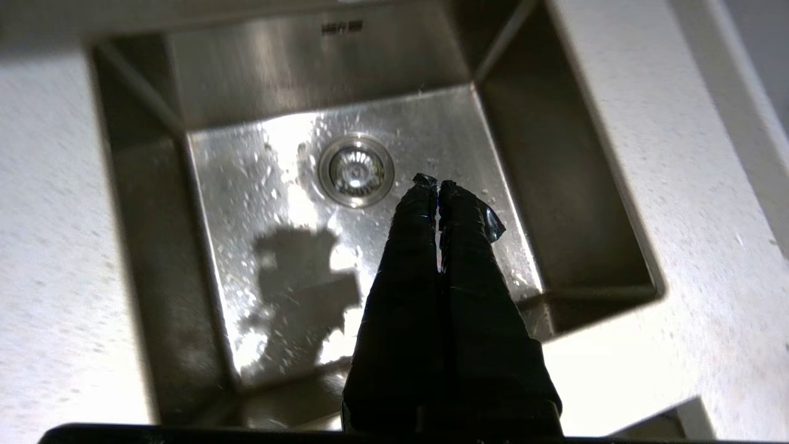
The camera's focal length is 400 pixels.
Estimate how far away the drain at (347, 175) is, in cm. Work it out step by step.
Actual span: about 11.4 cm
Endpoints: (323, 187), (388, 155)
Apparent span = sqrt((388 - 323)^2 + (187 - 155)^2) = 72 px
Distance from the camera = focal length * actual span / apparent span = 400 * 11.4 / 72 = 63.3 cm
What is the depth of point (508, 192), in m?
0.64
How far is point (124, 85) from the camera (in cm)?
42.3
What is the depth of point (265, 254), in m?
0.58
